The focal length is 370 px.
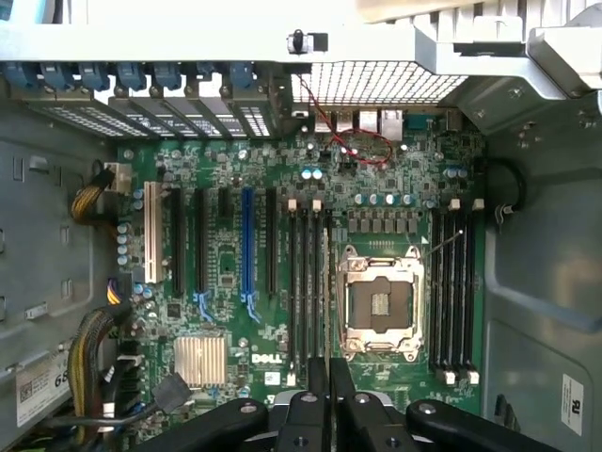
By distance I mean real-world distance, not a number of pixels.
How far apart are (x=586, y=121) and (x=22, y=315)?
13.68 inches

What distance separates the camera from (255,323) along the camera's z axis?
32.9 cm

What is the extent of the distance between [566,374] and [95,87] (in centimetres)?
32.6

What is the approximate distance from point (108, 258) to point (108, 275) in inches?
0.58

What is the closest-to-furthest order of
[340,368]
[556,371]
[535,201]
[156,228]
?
1. [340,368]
2. [556,371]
3. [535,201]
4. [156,228]

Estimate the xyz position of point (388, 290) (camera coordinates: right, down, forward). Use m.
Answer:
(0.078, 0.053, 0.325)

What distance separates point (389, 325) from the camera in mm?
326

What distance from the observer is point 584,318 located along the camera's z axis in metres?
0.208

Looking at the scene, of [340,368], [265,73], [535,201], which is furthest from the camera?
[535,201]

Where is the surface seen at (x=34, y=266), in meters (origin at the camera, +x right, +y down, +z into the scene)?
(-0.171, 0.024, 0.235)

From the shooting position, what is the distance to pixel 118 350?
326mm

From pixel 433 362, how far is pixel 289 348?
127mm

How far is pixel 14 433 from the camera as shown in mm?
225

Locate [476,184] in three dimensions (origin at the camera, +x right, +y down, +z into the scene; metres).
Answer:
(0.155, -0.041, 0.324)

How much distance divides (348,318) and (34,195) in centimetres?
25.2

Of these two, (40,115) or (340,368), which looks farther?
(40,115)

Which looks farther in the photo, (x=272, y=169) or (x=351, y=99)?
(x=272, y=169)

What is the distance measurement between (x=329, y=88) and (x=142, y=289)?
22.6cm

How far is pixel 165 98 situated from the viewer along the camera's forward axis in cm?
21.9

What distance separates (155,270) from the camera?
312mm

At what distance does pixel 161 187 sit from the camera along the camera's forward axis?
31.3cm

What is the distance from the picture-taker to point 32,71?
0.651ft

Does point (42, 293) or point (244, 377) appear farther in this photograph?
point (244, 377)
